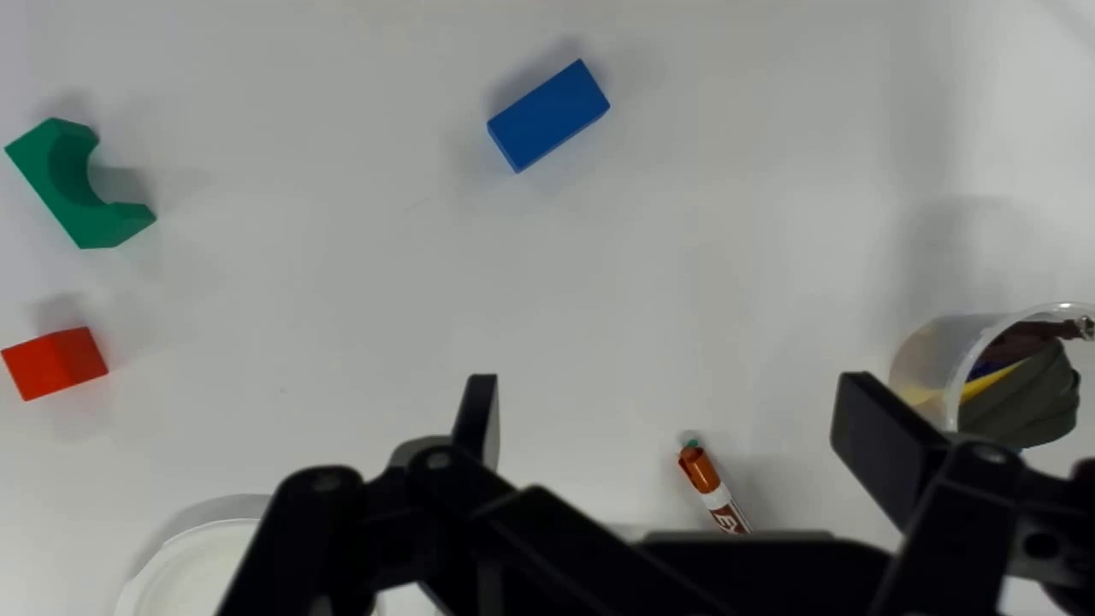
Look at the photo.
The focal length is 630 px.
Prompt: In this gripper camera view, is the block at pixel 560,108 too wide to fit between fingers that open to 5.6 cm? (yes/no)
Response: No.

Prompt: Could you work out how the block at pixel 560,108 must move to reach the marker at pixel 694,460, in terms of the camera's left/right, up/down and forward/back?
Response: 8.1 cm right / 19.9 cm down / 3.9 cm forward.

